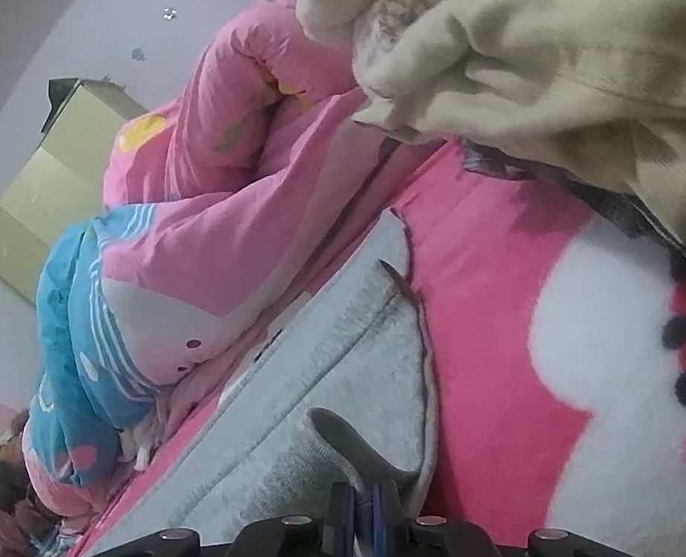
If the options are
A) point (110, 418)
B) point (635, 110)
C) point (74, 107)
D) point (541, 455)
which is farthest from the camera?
point (74, 107)

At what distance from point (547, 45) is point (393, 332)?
0.705ft

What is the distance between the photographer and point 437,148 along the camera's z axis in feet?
2.190

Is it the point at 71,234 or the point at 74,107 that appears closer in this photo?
the point at 71,234

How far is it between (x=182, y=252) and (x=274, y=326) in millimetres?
164

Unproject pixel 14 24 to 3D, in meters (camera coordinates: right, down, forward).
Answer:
(-1.884, -1.545, 2.549)

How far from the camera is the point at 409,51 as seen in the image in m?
0.178

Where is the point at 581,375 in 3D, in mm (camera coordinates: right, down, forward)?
(79, 30, 169)

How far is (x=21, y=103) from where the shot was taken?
270.2cm

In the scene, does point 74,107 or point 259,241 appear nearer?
point 259,241

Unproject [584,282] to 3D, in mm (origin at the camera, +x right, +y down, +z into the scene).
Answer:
(91, -1, 195)

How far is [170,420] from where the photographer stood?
0.916 metres

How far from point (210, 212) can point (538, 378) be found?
0.529m

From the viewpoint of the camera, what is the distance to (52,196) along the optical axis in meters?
2.402

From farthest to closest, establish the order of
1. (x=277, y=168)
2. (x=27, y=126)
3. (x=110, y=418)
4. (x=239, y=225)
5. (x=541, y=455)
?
(x=27, y=126)
(x=110, y=418)
(x=277, y=168)
(x=239, y=225)
(x=541, y=455)

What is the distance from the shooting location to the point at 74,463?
98.5cm

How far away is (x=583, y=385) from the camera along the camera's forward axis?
0.166 meters

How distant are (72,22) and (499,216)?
311.2 cm

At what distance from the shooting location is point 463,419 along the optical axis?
204 millimetres

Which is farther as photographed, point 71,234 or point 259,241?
point 71,234

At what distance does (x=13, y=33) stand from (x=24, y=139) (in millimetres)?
664

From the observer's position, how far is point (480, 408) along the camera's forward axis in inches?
7.91

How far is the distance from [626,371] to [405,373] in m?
0.122
